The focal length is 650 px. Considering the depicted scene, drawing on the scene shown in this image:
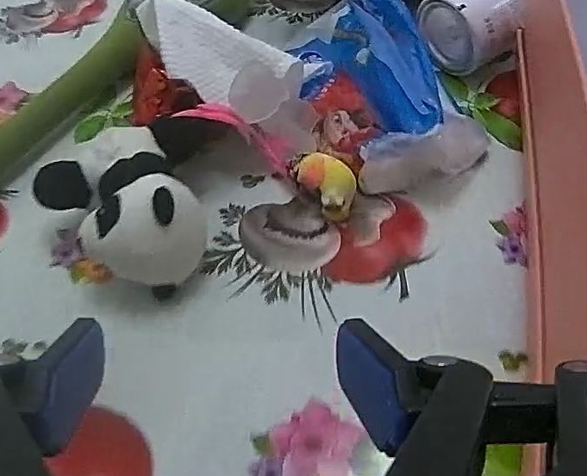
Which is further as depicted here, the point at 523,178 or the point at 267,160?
the point at 267,160

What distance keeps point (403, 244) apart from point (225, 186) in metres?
0.114

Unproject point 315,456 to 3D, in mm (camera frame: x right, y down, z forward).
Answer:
(11, 96, 269)

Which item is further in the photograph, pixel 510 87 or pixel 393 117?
pixel 510 87

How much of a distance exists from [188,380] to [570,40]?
0.772 feet

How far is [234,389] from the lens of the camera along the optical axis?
0.296 m

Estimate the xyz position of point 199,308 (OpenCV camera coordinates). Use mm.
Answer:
(-48, 37, 328)

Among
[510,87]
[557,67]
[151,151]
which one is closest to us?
[557,67]

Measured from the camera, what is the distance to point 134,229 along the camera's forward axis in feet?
0.977

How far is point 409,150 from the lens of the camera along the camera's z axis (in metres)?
0.342

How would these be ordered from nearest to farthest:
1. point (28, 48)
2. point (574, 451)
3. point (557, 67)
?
point (574, 451), point (557, 67), point (28, 48)

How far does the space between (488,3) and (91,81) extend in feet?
0.932

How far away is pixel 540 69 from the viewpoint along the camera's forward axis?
13.15 inches

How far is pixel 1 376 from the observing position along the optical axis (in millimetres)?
97

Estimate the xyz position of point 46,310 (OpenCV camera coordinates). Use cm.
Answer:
(-13.4, 4.1, 33.1)

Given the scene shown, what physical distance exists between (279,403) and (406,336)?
2.71 inches

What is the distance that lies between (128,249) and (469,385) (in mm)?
229

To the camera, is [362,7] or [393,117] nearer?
[393,117]

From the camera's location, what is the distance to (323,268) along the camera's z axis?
1.112ft

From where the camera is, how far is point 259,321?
0.320 m

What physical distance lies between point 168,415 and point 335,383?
7.9 cm

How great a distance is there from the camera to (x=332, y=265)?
0.338 m

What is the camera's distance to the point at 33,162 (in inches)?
16.20
